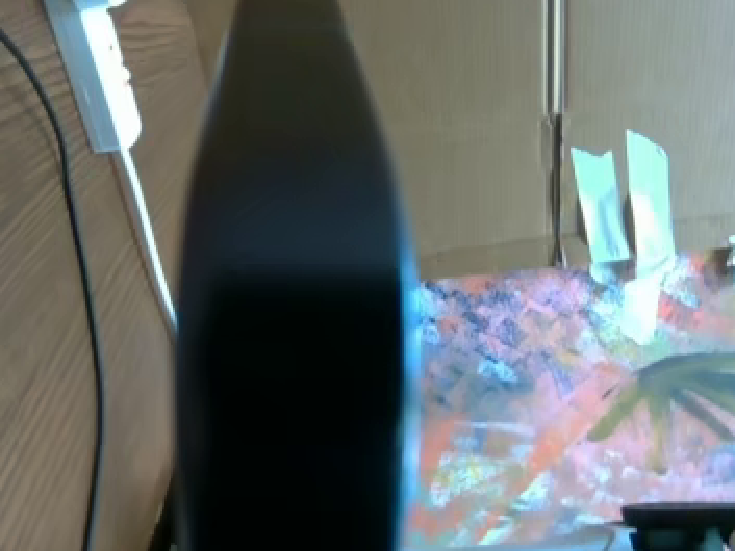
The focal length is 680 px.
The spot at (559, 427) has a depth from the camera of 115.1 centimetres.
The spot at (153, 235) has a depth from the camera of 56.7 centimetres.
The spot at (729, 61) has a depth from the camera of 88.0 centimetres.
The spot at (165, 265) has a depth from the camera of 61.6 centimetres.
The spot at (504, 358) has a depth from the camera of 108.0 centimetres.
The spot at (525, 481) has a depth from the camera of 120.0 centimetres.
